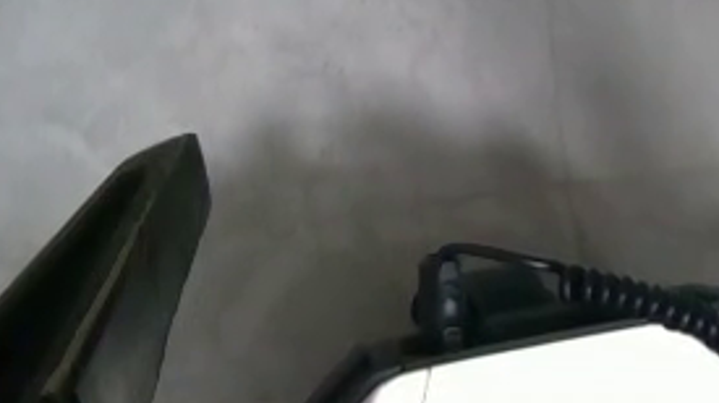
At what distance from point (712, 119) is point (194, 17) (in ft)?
1.440

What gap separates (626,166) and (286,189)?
28.7 cm

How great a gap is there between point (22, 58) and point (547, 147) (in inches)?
16.10

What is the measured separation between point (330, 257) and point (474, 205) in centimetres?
12.5

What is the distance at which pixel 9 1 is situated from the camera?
2.153ft

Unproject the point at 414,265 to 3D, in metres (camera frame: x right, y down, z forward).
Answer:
(0.047, 0.051, 0.708)

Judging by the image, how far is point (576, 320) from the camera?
1.572ft

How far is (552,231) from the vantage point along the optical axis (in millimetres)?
718

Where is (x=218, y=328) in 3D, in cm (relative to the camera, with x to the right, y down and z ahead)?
(-10.9, 9.9, 69.9)

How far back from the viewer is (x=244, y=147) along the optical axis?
0.686 m

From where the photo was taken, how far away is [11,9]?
65.7cm

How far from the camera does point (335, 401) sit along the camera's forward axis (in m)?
0.477

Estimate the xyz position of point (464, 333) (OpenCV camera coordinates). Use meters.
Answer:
(0.061, 0.075, 0.491)

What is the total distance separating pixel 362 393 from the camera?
468 millimetres

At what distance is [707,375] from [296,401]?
0.350 m

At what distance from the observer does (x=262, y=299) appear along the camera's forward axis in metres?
0.700

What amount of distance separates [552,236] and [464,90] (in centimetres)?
14.5

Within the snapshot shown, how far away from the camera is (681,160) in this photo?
2.368 ft
